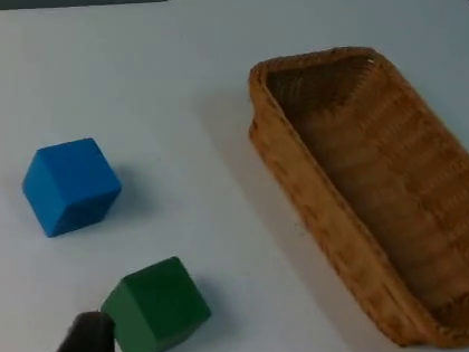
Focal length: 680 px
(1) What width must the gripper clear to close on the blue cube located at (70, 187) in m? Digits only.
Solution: 0.069
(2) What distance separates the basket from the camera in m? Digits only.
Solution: 0.686
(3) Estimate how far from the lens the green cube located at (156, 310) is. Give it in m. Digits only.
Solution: 0.460
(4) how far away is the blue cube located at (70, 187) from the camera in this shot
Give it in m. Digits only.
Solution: 0.499
